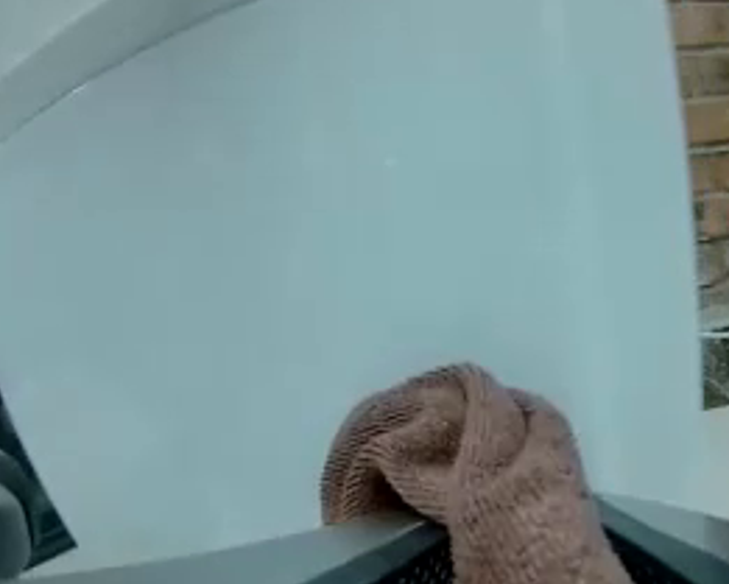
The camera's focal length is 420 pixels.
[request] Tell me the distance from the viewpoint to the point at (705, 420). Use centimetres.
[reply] 40.2 centimetres
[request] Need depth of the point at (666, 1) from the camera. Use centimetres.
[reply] 35.4 centimetres
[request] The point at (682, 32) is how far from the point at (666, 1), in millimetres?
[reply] 46 millimetres
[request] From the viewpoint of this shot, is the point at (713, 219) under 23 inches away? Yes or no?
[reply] Yes
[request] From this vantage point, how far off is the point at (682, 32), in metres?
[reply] 0.350 metres
